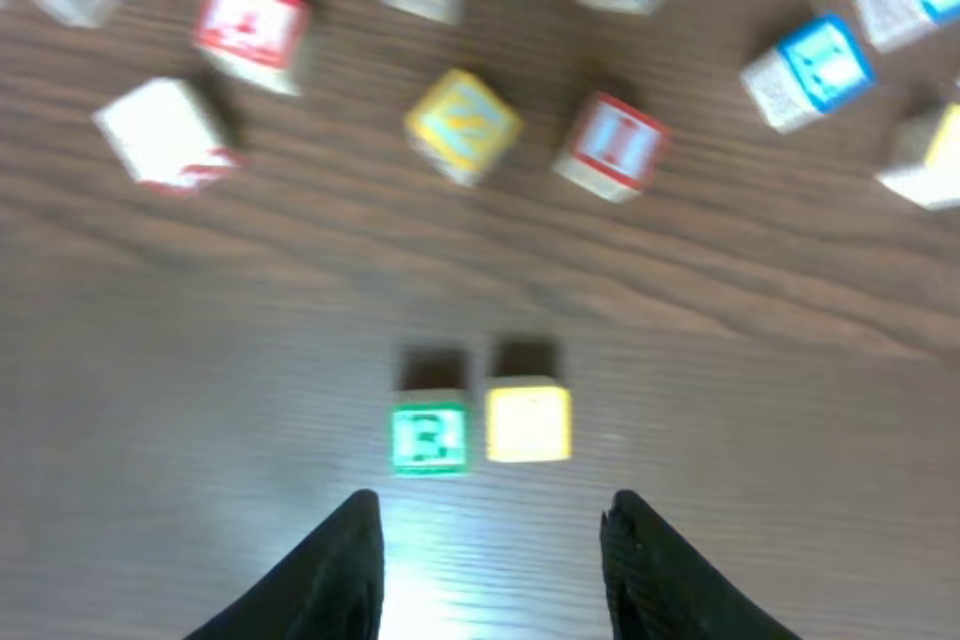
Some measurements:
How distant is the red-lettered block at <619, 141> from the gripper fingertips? 180 mm
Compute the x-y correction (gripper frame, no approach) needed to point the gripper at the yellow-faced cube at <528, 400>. 17 mm to the right, then 60 mm down
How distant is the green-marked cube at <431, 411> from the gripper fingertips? 137 mm
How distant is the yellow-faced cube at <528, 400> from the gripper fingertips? 139 mm
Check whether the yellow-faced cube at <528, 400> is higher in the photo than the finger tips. yes
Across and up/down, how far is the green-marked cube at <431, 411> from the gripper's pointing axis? 22 mm to the left, then 62 mm down
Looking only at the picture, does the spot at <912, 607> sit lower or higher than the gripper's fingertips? lower
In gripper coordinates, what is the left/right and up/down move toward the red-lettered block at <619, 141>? 53 mm to the right, then 35 mm up
